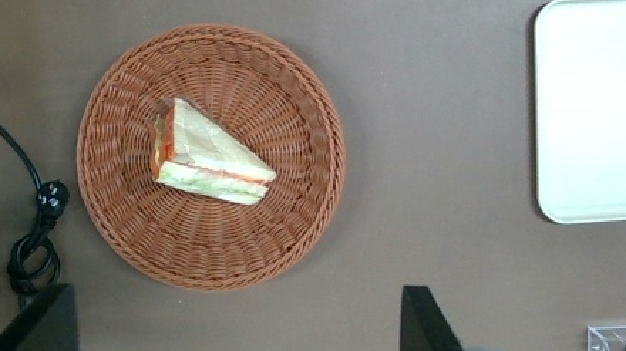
- How deep is the sandwich relative to the fingertips, in the gripper's pointing direction (cm)? Leave out the unit.
= 37.9
- How much do the fingers need to go left or right to get in line with the sandwich (cm)? Leave out the unit. Count right as positive.
= -6.2
